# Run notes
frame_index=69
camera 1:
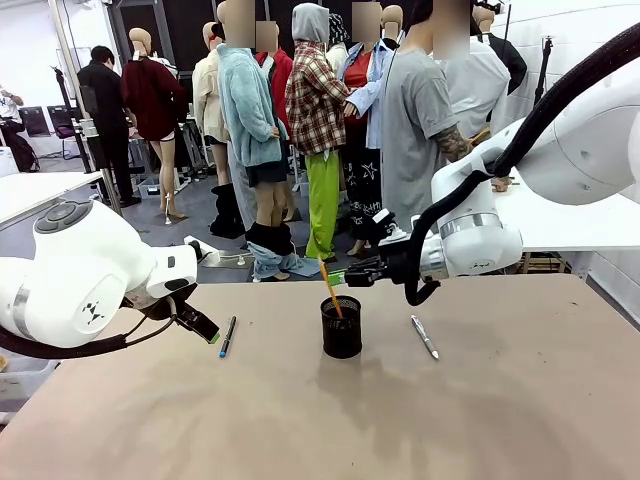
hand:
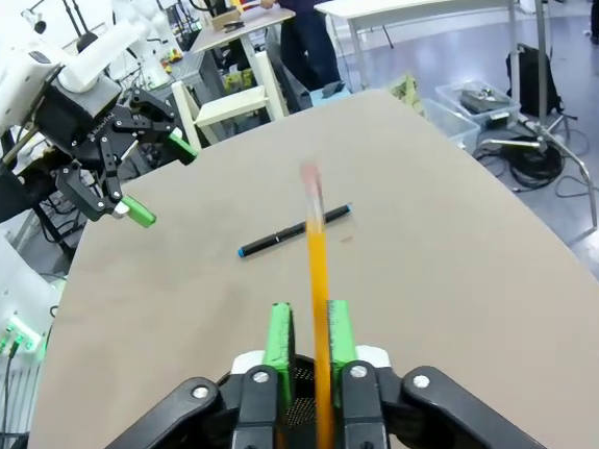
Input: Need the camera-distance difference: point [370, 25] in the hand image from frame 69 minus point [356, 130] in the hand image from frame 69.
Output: 83.8 centimeters
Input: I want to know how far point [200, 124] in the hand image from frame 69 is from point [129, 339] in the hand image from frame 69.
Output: 116.8 centimeters
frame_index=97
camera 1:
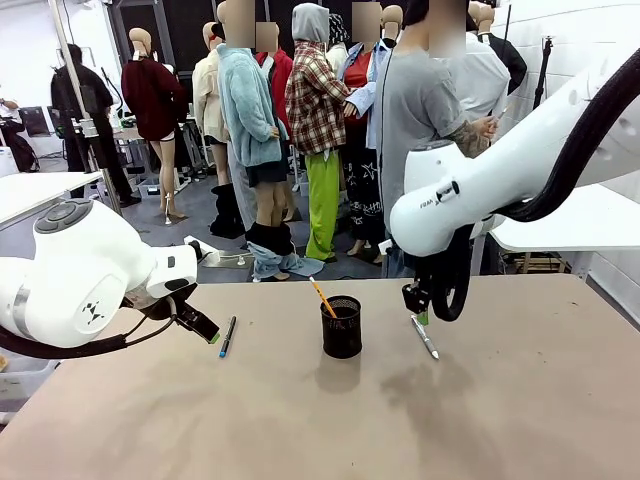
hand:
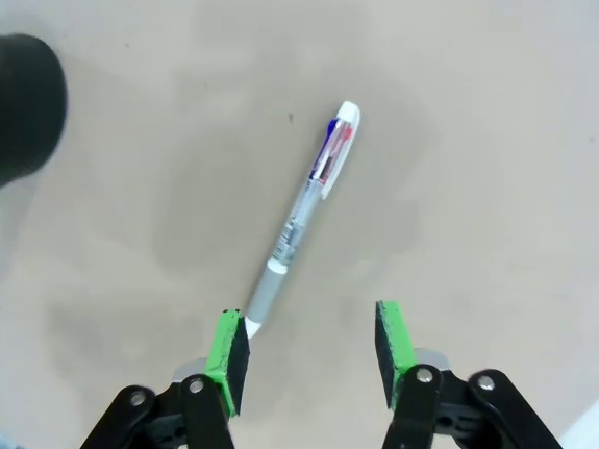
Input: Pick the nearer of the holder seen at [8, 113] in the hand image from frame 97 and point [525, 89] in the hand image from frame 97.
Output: The holder seen at [8, 113] in the hand image from frame 97
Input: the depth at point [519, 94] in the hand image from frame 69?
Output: 170.7 centimeters
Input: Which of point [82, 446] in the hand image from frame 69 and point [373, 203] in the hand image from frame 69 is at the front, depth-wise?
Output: Point [82, 446] in the hand image from frame 69
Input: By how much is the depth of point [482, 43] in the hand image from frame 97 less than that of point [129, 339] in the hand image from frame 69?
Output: 19.0 centimeters
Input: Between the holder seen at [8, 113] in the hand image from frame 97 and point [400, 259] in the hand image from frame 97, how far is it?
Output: 20.8 centimeters
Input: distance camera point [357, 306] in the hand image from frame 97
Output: 21.9 centimeters
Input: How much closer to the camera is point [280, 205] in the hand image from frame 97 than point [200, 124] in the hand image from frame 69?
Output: 120.0 centimeters
